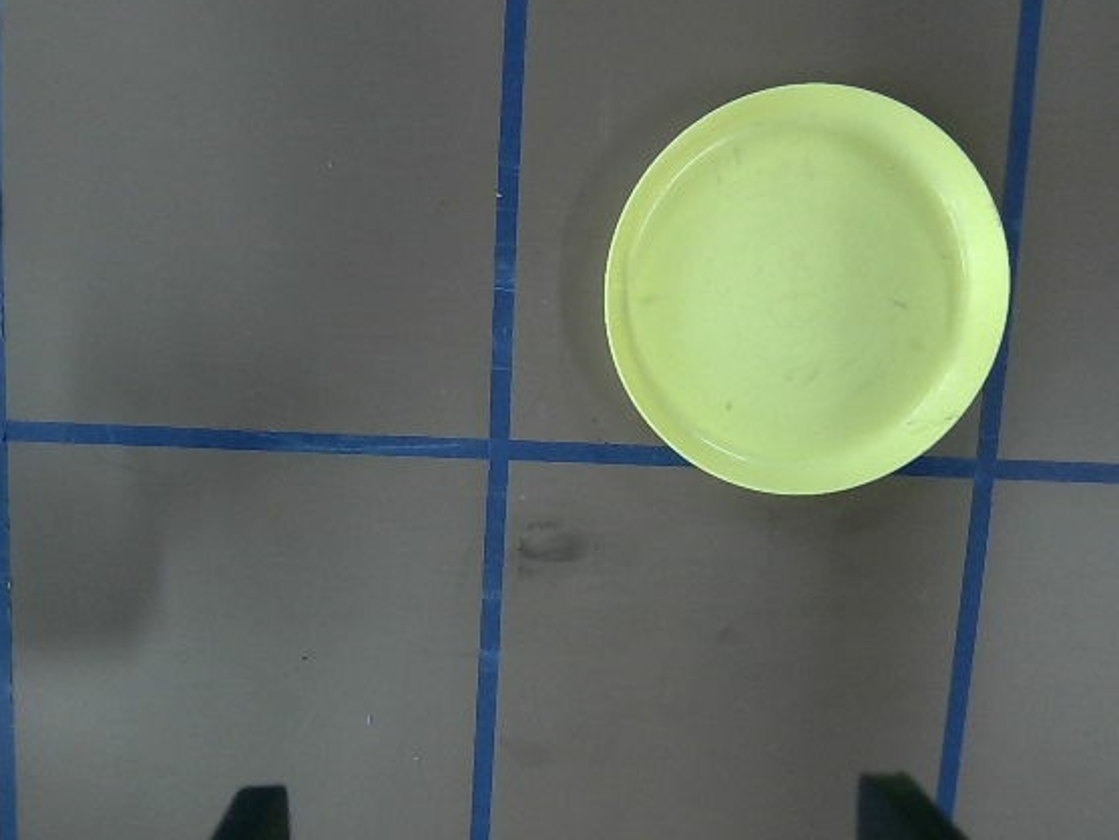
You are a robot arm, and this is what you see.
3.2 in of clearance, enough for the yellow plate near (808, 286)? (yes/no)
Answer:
No
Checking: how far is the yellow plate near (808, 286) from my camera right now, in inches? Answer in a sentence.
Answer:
The depth of the yellow plate near (808, 286) is 17.3 in.
